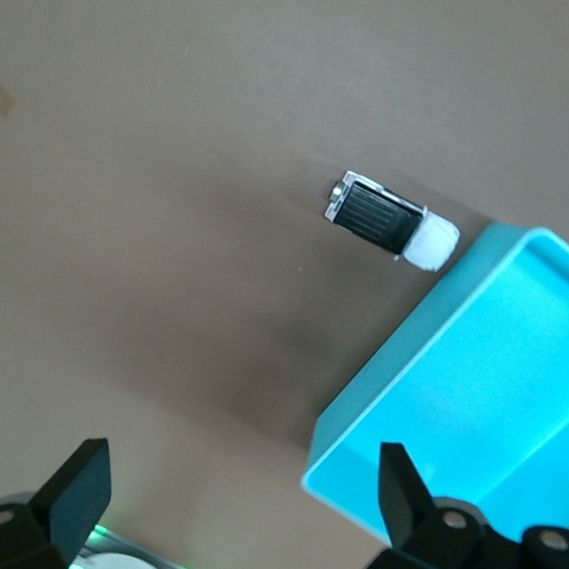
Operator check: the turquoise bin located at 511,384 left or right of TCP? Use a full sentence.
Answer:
In the photo, the turquoise bin located at 511,384 is found to the right of the gripper.
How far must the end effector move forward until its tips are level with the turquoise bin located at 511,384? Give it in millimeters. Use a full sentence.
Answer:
Looking down the gripper's axis, the fingertips are behind the turquoise bin located at 511,384 by 311 millimeters.
